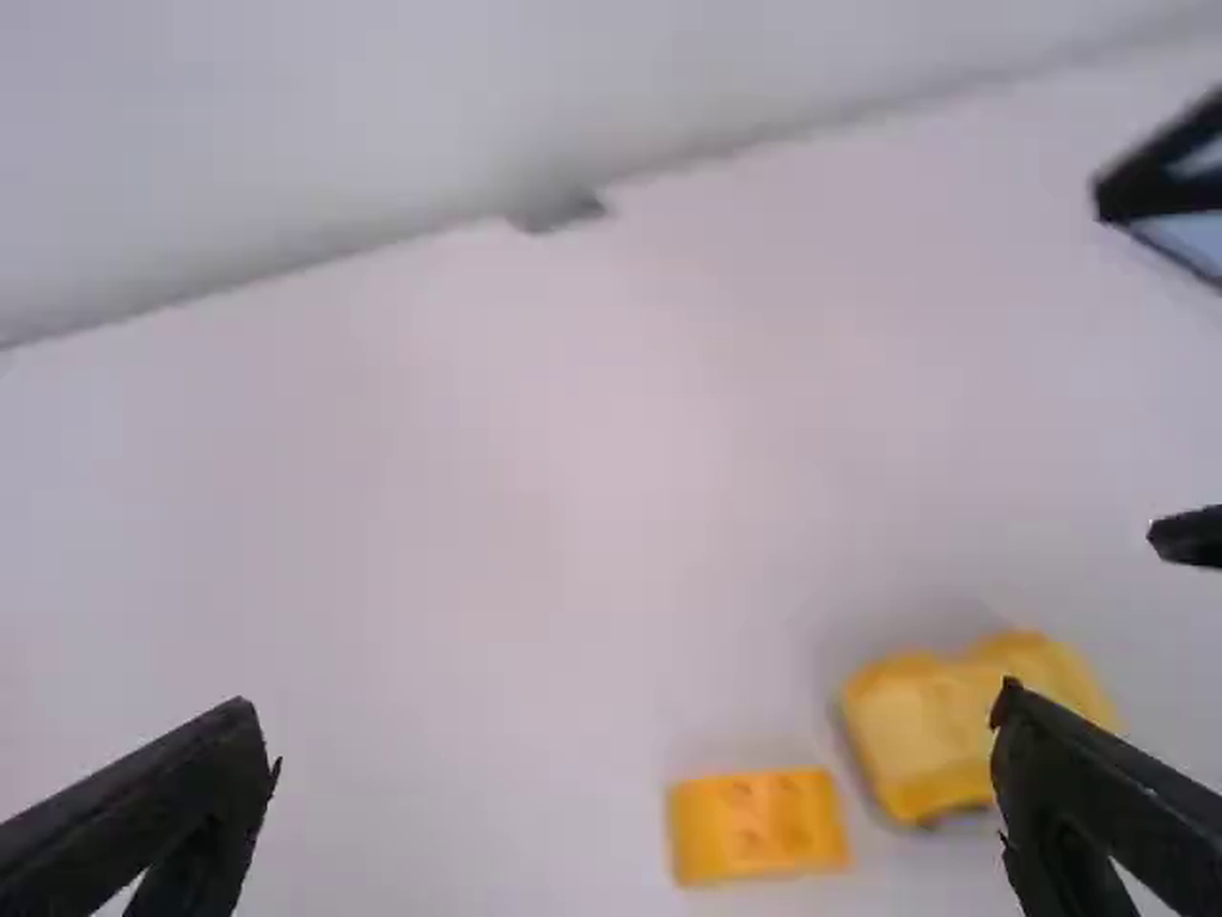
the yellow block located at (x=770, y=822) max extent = 6 cm
